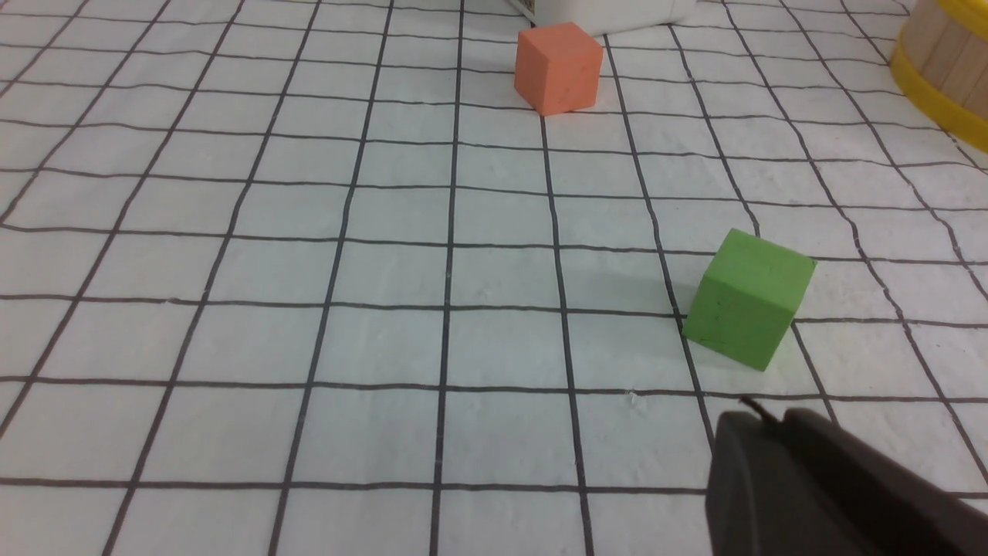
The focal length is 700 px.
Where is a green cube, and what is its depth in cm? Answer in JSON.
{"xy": [747, 300], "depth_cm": 25.2}
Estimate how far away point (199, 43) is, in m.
0.422
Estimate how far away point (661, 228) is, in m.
0.328
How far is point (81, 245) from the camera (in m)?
0.292
